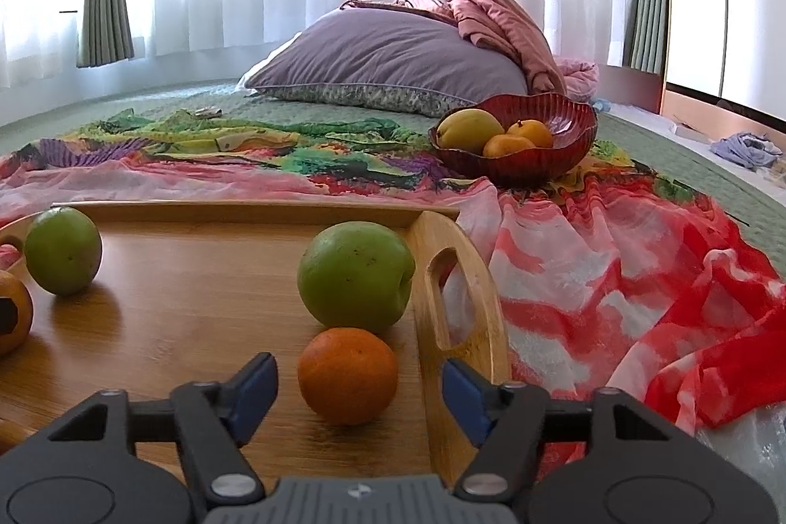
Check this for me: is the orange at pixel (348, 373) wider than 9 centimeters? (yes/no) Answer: No.
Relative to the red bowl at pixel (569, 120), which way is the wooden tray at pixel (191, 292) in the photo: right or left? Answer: Left.
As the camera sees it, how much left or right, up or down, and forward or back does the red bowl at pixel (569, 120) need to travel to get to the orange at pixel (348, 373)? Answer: Left by 26.9 centimeters, then down by 21.8 centimeters, then back by 32.6 centimeters.
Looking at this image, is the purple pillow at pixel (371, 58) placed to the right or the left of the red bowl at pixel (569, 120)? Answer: Left.
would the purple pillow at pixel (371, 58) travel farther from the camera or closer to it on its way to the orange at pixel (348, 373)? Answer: Closer.
